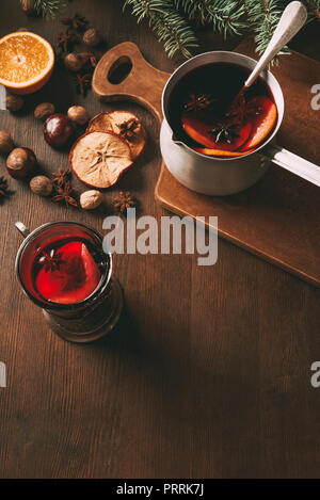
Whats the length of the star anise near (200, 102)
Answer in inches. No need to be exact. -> 1 inch.
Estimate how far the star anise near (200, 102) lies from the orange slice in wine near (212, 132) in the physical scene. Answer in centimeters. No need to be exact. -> 3 centimeters.
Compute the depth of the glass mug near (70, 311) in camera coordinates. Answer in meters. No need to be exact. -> 0.64 meters.
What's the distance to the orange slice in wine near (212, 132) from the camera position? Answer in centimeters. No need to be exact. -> 66 centimeters.
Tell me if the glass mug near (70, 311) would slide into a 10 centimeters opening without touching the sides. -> Yep.
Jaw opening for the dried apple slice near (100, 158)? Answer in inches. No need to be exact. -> 2 inches.
